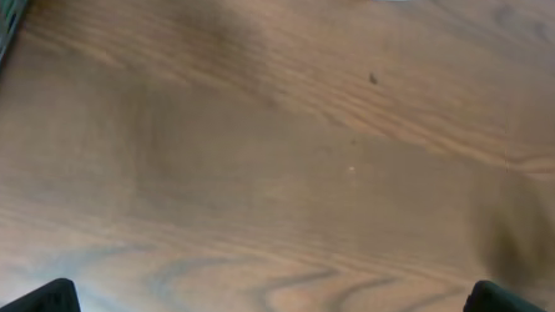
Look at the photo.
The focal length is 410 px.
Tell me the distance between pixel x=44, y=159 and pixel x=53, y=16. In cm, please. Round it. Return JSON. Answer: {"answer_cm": 15}
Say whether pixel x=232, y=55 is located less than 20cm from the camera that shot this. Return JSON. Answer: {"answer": false}
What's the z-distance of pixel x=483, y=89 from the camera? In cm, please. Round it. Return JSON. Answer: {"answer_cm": 62}
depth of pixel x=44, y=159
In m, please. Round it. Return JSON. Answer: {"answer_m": 0.39}
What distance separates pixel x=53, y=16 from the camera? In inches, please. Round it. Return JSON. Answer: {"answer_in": 16}
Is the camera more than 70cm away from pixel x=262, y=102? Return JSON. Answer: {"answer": false}
